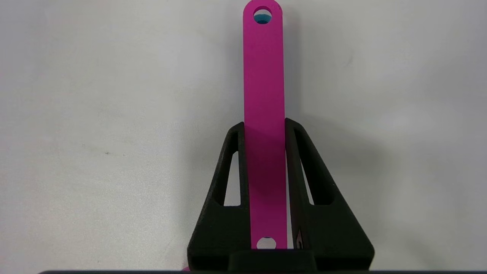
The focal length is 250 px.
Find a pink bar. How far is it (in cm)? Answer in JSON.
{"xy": [263, 34], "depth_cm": 11.9}
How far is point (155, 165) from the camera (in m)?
0.136
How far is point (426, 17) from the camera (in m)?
0.134
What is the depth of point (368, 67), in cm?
13.4
